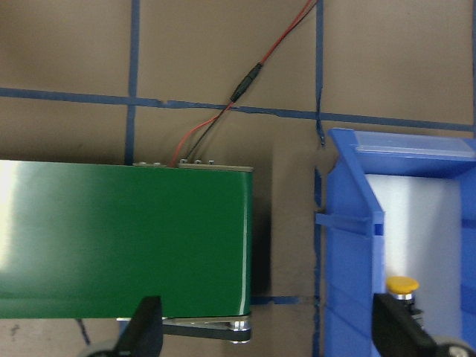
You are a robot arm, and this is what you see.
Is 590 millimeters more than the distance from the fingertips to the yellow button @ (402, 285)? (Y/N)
Y
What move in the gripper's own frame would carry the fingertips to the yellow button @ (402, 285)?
179 millimeters to the right, 95 millimeters down, 237 millimeters forward
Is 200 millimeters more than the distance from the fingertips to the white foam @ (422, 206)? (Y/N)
N
